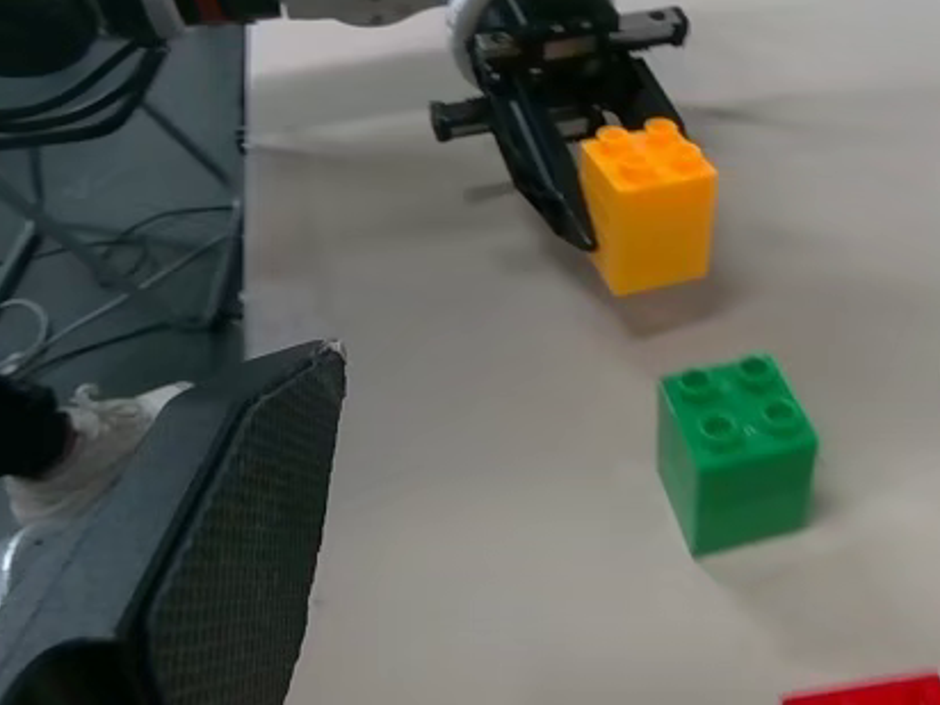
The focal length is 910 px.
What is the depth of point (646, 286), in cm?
27.9
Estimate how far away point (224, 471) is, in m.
0.070
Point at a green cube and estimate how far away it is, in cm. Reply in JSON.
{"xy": [738, 436], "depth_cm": 20.4}
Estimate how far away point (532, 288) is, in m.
0.310
